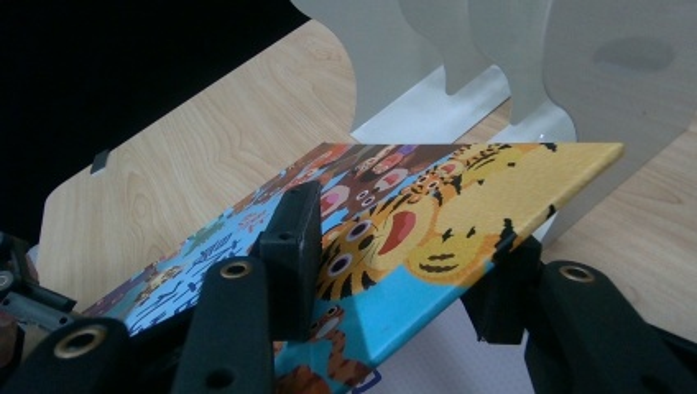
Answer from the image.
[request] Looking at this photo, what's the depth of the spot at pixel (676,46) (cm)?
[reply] 14.8 centimetres.
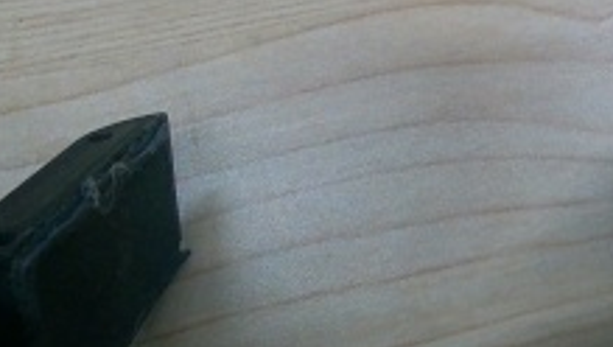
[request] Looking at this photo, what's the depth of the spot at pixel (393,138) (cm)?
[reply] 10.9 centimetres.
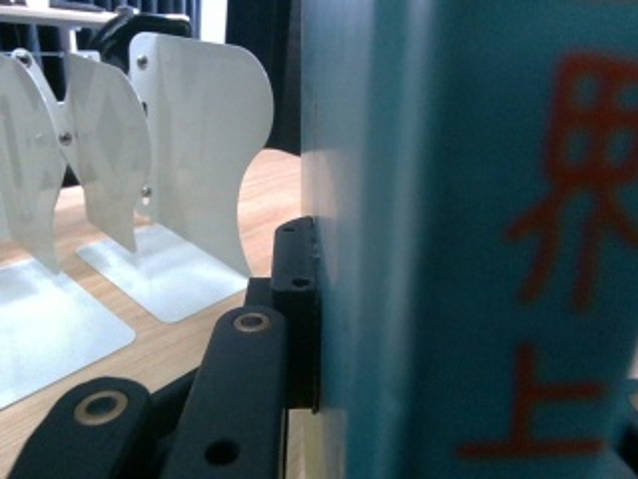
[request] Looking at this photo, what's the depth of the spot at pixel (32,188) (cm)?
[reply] 26.6 centimetres.
